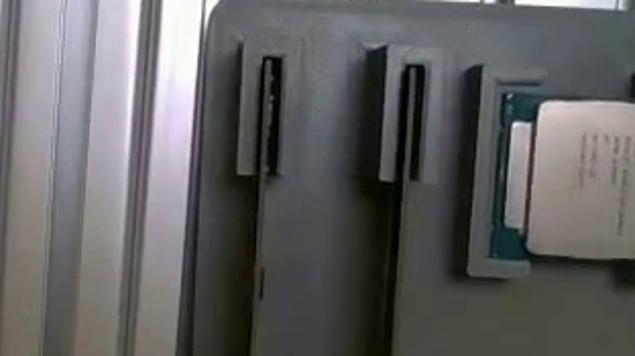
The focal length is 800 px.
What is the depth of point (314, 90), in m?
0.224
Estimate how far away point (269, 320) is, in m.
0.229
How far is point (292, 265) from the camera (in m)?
0.228
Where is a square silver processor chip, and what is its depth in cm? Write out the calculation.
Pixel: (601, 153)
Edges: (594, 259), (606, 103)
Size in the image = √((606 − 594)² + (259 − 103)²) = 156 px
Physical size ≈ 4.2 cm
Distance = focal length × physical size / size in the image = 800 × 4.2 / 156 = 21.5 cm
